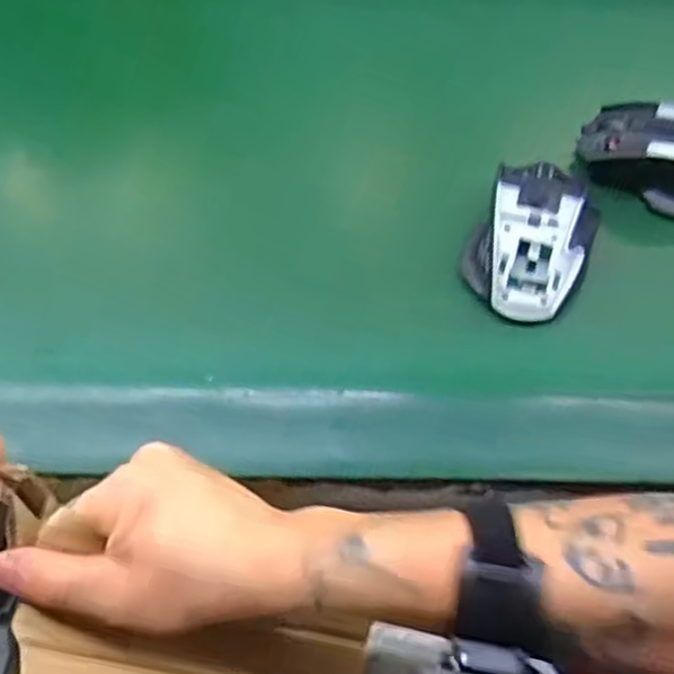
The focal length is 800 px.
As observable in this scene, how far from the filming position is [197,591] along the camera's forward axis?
31.9 centimetres

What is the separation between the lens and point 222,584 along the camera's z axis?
1.043 ft

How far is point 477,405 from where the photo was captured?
455 mm

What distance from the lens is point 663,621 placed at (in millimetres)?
305

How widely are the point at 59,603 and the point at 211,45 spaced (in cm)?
48.0

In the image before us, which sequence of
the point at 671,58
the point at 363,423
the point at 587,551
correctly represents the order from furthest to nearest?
the point at 671,58
the point at 363,423
the point at 587,551

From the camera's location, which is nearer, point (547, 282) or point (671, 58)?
point (547, 282)

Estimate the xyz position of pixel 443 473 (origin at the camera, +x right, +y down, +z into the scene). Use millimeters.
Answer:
(57, 73, 418)

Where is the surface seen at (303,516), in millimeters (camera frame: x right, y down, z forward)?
(-15, 80, 351)

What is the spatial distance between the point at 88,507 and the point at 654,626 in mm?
234

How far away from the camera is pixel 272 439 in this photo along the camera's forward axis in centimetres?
42.9

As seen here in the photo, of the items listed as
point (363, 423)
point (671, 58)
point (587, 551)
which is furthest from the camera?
point (671, 58)

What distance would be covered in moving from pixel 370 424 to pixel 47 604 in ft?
0.61

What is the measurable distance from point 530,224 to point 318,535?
0.24m

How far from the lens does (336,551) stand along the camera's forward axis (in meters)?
0.33

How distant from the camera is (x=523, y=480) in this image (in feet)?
1.36

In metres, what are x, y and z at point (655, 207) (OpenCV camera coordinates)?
(0.208, -0.084, 0.515)

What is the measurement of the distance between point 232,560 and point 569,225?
28.4 centimetres

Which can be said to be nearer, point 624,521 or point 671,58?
point 624,521

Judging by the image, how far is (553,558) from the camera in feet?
1.05

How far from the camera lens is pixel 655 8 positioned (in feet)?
2.07

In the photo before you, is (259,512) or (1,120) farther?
(1,120)
